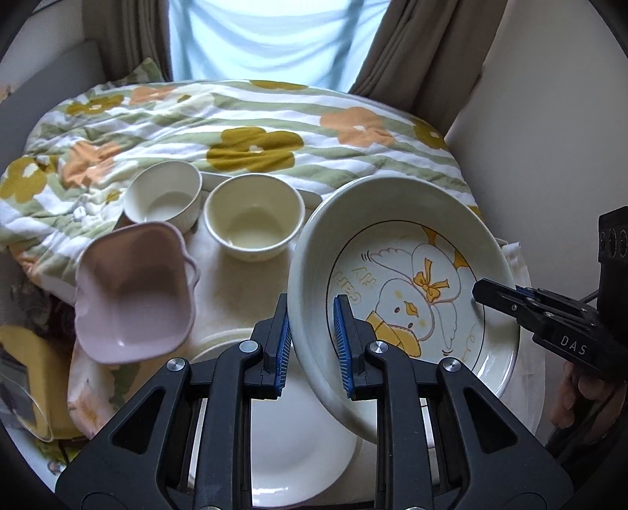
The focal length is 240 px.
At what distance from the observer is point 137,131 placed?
0.634m

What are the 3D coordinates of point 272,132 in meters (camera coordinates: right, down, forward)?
(-0.138, -0.354, 0.725)

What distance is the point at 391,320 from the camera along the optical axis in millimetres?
137

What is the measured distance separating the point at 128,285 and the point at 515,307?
0.396 meters

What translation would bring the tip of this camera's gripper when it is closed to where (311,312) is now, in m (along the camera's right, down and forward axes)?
(-0.001, 0.001, -0.010)

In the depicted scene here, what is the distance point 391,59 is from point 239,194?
112.6 centimetres

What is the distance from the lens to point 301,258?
119 mm

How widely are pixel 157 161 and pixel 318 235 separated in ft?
2.262

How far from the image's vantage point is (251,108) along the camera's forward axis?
808 millimetres

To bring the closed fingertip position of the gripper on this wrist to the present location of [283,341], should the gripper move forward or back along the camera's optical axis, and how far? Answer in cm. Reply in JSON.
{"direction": "back", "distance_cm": 4.4}

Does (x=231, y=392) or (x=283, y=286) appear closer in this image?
(x=231, y=392)

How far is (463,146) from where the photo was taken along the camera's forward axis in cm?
101.0

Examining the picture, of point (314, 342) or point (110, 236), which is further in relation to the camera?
point (110, 236)

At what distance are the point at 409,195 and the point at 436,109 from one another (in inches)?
50.80

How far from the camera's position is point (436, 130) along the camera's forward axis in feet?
3.420

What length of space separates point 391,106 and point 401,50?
33.2 cm

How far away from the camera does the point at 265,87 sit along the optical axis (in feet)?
2.907

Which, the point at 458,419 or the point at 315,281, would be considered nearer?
the point at 458,419

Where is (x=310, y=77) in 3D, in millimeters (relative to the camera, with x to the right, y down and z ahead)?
(-25, -895, 1109)

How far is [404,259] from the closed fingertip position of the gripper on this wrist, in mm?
72

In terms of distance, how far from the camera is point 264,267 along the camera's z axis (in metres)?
0.289

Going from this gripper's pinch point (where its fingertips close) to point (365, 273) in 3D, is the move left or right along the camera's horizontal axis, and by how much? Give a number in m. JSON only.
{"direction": "right", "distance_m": 0.031}

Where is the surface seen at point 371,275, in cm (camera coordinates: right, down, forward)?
(3.5, 2.1, 14.7)

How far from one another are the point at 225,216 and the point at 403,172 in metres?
0.670

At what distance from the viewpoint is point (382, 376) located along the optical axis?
2.69 inches

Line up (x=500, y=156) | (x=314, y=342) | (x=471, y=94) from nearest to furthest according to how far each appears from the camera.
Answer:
(x=314, y=342), (x=500, y=156), (x=471, y=94)

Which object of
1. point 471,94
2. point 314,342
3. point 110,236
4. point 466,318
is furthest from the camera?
point 471,94
